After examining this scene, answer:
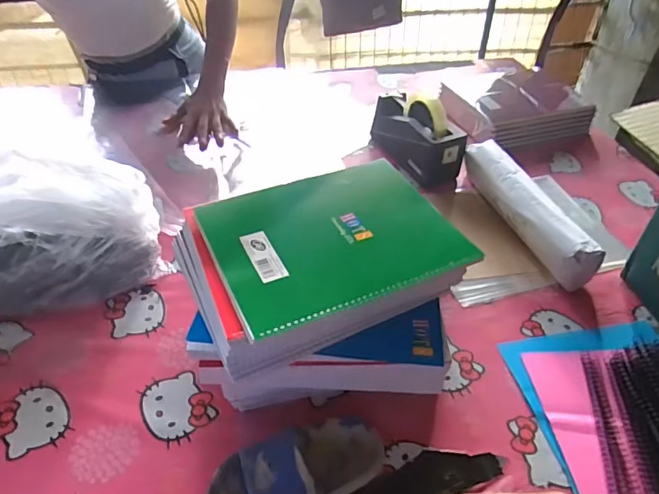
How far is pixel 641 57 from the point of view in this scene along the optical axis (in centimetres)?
181.9

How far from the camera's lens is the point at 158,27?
3.649 ft

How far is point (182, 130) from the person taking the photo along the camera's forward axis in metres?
0.98

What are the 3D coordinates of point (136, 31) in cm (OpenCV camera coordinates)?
(-43.3, -48.3, 108.4)

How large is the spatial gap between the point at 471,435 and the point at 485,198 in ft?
1.39

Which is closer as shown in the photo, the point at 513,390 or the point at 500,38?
the point at 513,390

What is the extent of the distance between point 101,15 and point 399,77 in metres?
0.69

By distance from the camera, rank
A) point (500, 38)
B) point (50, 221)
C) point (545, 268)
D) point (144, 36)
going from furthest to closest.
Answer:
point (500, 38), point (144, 36), point (545, 268), point (50, 221)

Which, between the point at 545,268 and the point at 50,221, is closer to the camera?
the point at 50,221

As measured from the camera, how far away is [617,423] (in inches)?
20.94

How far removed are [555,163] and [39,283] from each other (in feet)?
2.99

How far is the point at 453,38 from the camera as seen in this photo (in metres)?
1.92

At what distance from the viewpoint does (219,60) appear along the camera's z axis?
1.05m

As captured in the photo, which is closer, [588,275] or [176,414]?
[176,414]

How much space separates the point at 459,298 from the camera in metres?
0.67

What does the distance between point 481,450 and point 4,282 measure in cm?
62.3

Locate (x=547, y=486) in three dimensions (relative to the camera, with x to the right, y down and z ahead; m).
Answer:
(0.220, 0.242, 0.487)

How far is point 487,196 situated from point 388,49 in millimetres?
1270

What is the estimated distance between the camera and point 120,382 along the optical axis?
22.42 inches

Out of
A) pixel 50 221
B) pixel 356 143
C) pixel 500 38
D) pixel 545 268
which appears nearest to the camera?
pixel 50 221

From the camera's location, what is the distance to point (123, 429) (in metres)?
0.53

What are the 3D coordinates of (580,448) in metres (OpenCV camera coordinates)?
(0.269, 0.216, 0.517)

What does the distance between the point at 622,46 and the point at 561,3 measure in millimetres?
290
